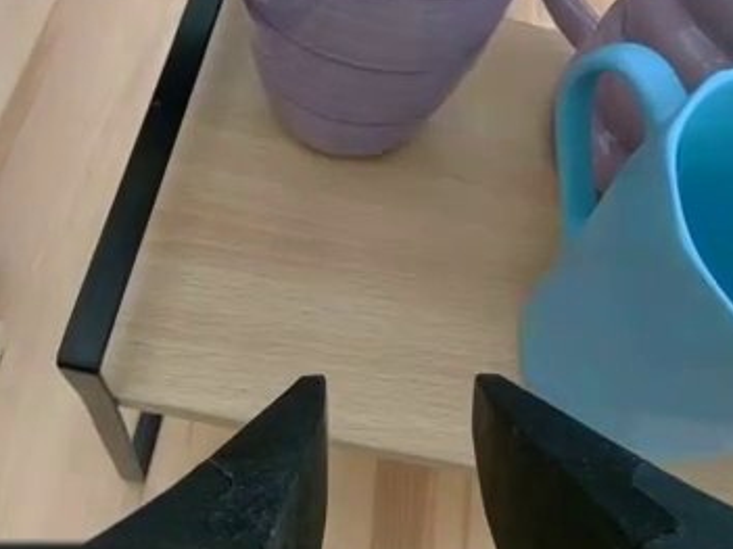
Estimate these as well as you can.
If the robot shifts sideways to the camera's left, does it go toward or away from the handle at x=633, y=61?
away from
Were the handle exchanged with an item placed at the very middle of the picture, in which direction, right or left, would the handle be carried?
left
